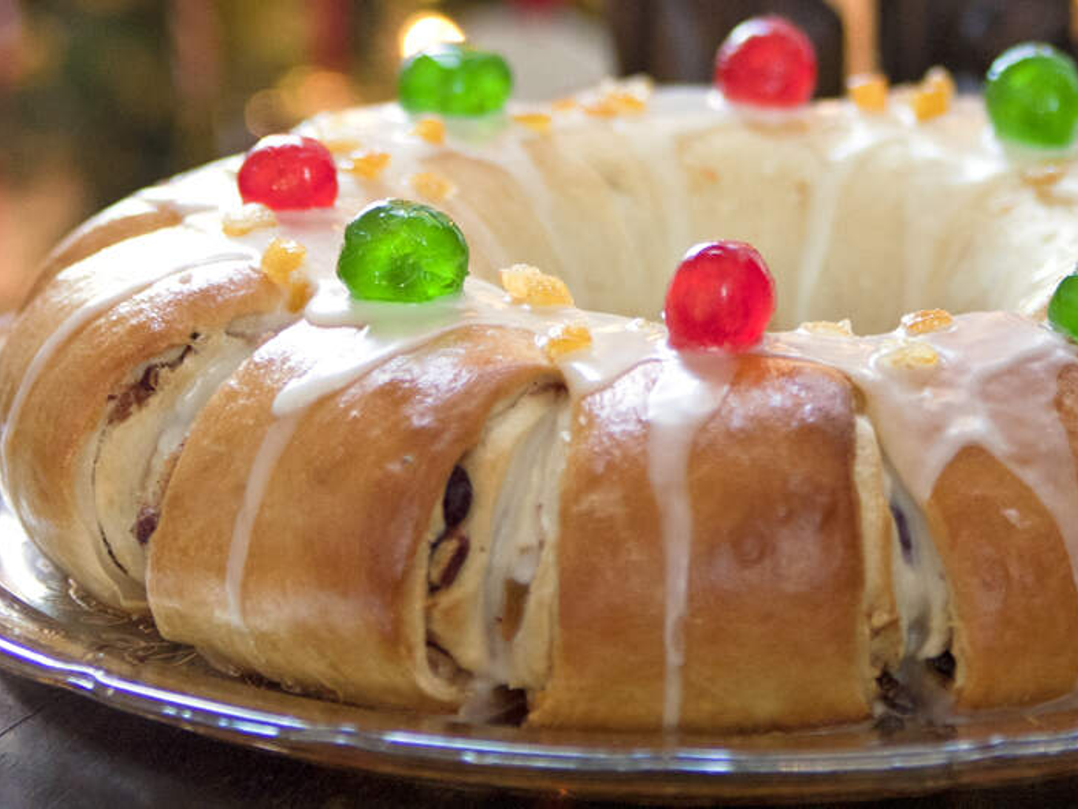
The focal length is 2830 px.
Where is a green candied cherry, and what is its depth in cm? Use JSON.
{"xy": [402, 253], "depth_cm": 51.2}
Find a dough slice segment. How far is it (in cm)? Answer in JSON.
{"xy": [330, 513], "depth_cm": 47.9}
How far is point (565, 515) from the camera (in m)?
0.472
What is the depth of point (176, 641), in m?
0.502
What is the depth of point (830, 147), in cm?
67.4
